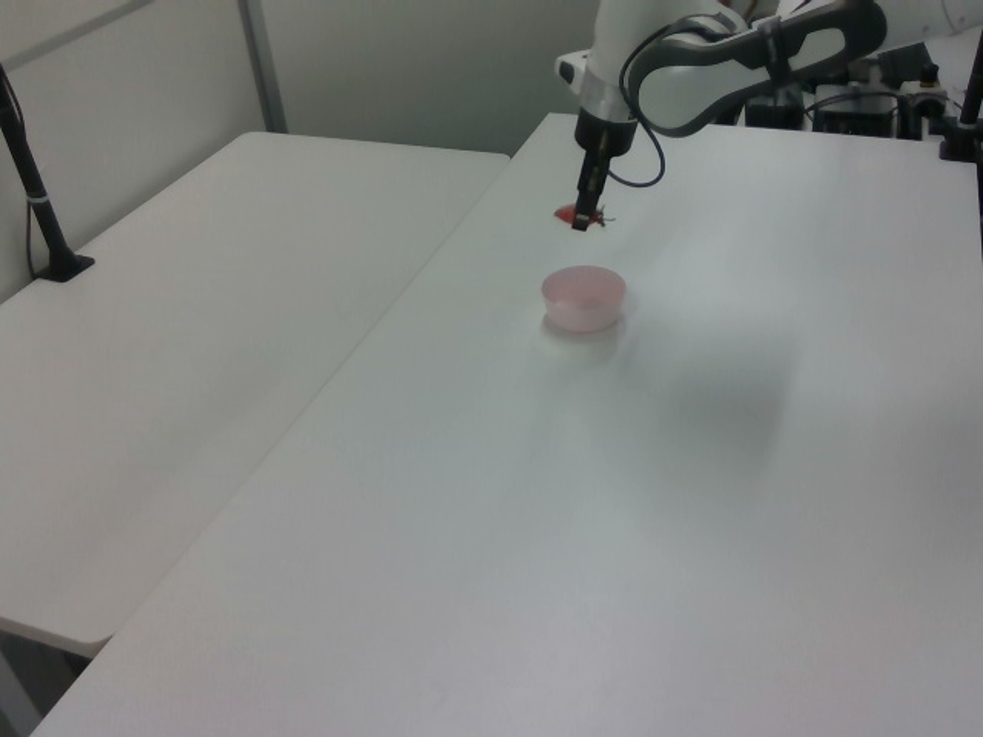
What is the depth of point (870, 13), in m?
0.87
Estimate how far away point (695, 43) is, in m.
0.97
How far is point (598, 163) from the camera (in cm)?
117.7
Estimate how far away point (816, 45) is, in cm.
90.0
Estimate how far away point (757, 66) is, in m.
0.93
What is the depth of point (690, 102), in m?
0.97
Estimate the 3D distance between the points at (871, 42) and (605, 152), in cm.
35.5
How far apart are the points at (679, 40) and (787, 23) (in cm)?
11.6
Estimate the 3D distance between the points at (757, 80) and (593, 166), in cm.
28.3
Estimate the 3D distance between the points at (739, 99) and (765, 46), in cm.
5.9
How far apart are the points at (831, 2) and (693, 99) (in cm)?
15.5
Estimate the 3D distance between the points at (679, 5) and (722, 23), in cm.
5.1
